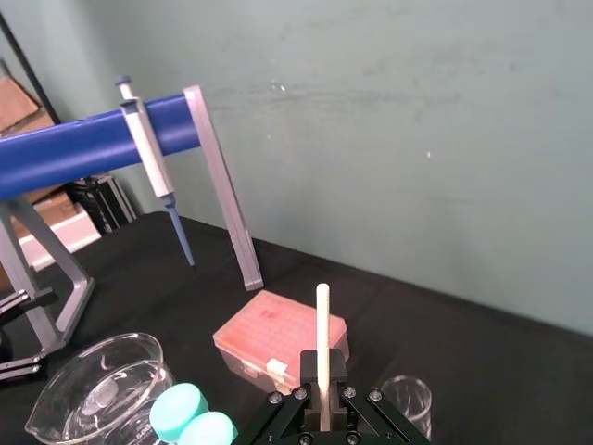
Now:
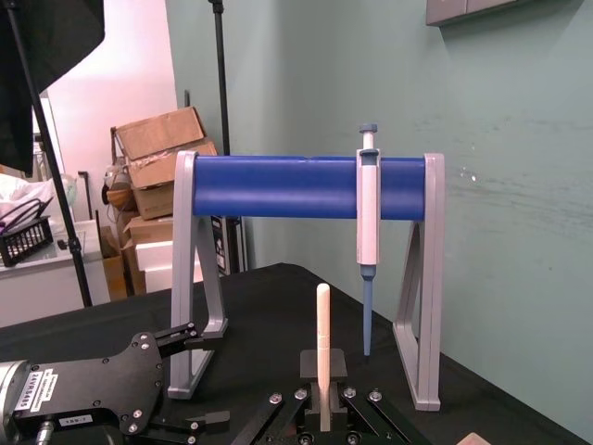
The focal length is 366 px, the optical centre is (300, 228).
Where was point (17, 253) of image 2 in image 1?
out of view
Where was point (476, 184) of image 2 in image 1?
[286, 93]
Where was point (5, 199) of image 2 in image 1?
out of view
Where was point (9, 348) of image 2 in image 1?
out of view
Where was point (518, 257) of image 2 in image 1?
[333, 146]
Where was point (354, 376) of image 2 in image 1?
[203, 284]
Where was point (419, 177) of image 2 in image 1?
[185, 110]
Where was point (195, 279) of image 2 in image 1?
hidden
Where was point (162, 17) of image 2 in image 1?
out of view
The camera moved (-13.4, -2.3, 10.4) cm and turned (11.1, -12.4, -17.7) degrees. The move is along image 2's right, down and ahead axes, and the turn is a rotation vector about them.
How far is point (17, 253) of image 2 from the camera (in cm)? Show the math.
In image 1: out of view, so can't triangulate
Estimated depth: about 101.2 cm
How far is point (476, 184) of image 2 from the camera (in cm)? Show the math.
In image 1: (286, 93)
Lens distortion: small
Without the rotation = (286, 93) rotated by (-11.1, 12.4, 17.7) degrees = (394, 180)
Shift in x = 394 - 476 = -82 px
Pixels from centre = 394 - 300 = 94 px
Depth = (focal length * move right - pixels from centre * move ahead) / shift = (366 * (-13.4) - 94 * 10.4) / (-82) = (-4904.4 - 977.6) / (-82) = -5882 / (-82) = 71.7 cm
